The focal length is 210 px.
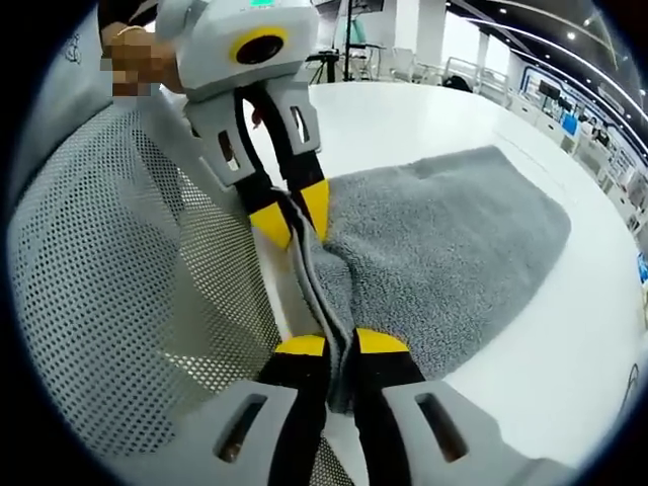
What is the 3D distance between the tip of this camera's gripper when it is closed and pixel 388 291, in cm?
3.1

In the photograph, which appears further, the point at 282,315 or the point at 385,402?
the point at 282,315

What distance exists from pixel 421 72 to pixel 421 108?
3.461 meters

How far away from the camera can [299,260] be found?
131 millimetres

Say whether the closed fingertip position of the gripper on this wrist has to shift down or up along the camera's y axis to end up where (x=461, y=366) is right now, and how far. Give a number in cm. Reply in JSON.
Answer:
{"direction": "down", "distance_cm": 2.8}

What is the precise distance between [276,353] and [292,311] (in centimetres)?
5.7

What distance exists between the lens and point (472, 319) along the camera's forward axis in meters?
0.118

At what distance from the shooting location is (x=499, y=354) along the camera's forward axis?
4.14 inches

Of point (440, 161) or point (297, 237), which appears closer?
point (297, 237)

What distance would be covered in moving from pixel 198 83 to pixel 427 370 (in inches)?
7.76

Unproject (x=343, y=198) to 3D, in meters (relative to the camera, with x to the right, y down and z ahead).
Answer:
(0.007, -0.033, 0.185)

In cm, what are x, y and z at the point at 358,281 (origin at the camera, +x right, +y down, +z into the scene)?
(1.5, 2.9, 13.4)

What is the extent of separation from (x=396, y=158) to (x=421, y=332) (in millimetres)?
212

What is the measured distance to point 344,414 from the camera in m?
0.090

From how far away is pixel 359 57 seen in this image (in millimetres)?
1679

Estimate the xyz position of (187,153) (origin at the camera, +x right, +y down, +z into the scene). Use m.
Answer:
(-0.143, -0.081, 0.161)

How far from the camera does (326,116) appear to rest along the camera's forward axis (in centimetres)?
35.3

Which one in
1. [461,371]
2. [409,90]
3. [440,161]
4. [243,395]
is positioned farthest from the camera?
[409,90]

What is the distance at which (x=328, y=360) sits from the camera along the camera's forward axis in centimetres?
8.5

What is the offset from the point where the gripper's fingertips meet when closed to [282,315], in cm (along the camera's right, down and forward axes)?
(-4.7, -0.2, 0.8)

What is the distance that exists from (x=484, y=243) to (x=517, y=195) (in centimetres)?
13.8

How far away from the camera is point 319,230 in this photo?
0.152m

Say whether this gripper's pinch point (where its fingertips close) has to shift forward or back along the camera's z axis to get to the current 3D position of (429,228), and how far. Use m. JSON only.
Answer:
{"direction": "forward", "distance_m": 0.039}

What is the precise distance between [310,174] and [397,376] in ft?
0.419

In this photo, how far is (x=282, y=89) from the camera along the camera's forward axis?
4.48 inches

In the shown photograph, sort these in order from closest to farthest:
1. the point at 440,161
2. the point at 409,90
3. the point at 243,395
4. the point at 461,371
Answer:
the point at 243,395
the point at 461,371
the point at 440,161
the point at 409,90

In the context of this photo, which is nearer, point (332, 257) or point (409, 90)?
point (332, 257)
